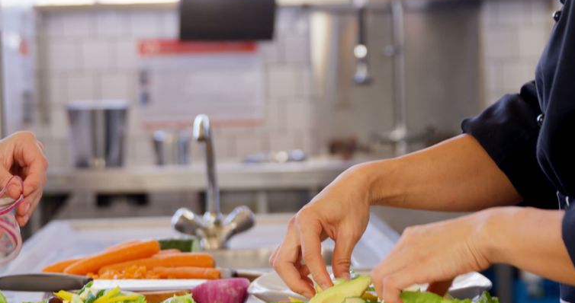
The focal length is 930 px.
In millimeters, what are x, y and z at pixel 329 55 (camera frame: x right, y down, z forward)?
(241, -557, 5428)

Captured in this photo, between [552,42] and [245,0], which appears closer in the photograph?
[552,42]

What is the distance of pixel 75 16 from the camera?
226 inches

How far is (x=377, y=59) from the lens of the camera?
17.5ft

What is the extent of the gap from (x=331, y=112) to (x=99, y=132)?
147cm

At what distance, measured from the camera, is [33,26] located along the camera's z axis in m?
5.40

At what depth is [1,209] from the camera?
4.11ft

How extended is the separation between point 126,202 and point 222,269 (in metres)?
3.00

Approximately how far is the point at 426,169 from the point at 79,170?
3283 mm

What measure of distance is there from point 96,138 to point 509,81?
110 inches

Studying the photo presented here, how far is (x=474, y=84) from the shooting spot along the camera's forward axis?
17.4 ft

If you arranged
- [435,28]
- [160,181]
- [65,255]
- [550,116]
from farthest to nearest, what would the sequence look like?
[435,28] → [160,181] → [65,255] → [550,116]

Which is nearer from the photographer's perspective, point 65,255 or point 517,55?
point 65,255

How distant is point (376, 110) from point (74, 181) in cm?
184

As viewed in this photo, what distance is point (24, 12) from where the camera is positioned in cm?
499

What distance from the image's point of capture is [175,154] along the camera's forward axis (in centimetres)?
505

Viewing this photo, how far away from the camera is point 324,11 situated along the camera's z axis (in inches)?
212

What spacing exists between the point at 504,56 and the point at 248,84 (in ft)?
5.44

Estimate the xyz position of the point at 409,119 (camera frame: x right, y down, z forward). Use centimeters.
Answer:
(69, -18, 533)

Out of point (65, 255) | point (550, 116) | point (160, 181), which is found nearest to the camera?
point (550, 116)

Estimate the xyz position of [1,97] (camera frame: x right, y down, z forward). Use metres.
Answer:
(-0.85, -0.16, 2.75)

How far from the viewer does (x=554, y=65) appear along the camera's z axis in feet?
3.68

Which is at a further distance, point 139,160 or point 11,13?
point 139,160
